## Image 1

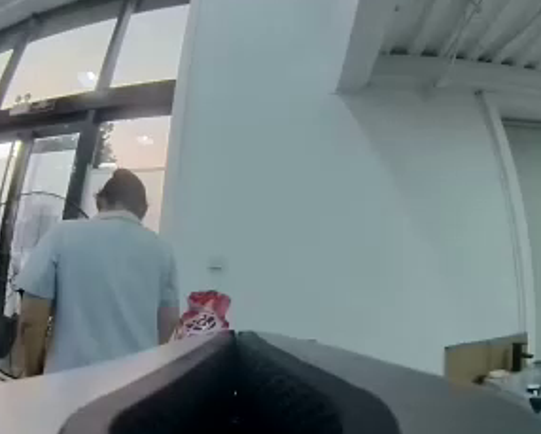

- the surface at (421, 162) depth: 1.99 m
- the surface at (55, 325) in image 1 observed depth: 0.65 m
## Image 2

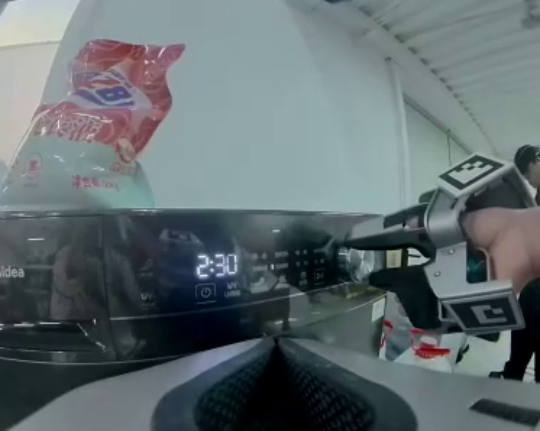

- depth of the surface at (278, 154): 1.25 m
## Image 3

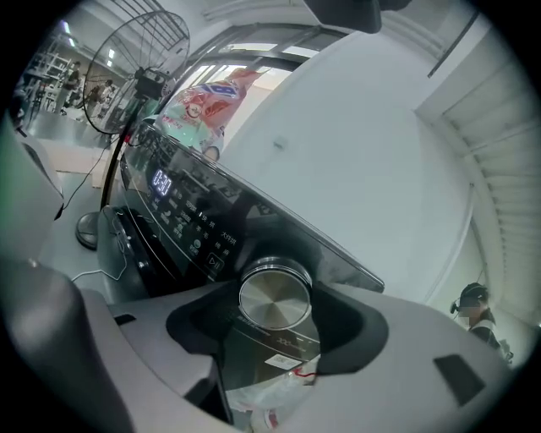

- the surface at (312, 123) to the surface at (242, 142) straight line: 0.64 m
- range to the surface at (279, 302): 0.09 m
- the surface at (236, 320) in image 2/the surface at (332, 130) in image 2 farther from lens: the surface at (332, 130) in image 2
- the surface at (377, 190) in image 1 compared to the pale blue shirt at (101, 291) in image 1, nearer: the pale blue shirt at (101, 291) in image 1
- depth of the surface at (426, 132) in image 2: 2.60 m
